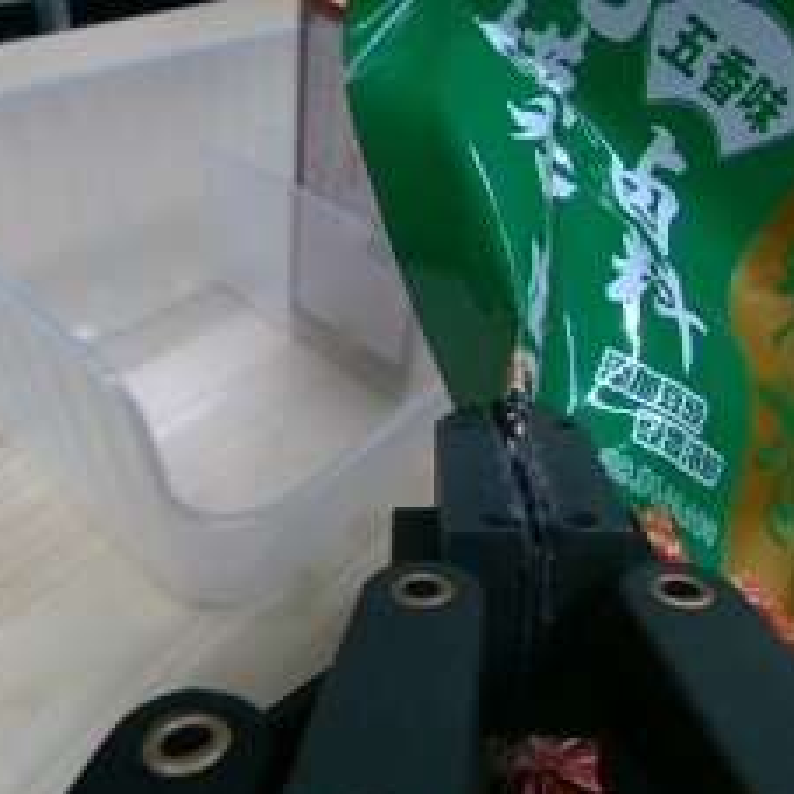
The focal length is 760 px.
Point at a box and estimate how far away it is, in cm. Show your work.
Pixel: (89, 204)
Edges: (60, 76), (268, 588)
Span in pixels = sqrt((268 - 60)^2 + (588 - 76)^2) = 553 px
True span ≈ 16.8 cm
Depth = focal length * true span / span in pixels = 760 * 16.8 / 553 = 23.1 cm
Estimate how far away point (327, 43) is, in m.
0.221
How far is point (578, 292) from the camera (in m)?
0.132
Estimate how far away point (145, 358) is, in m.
0.278
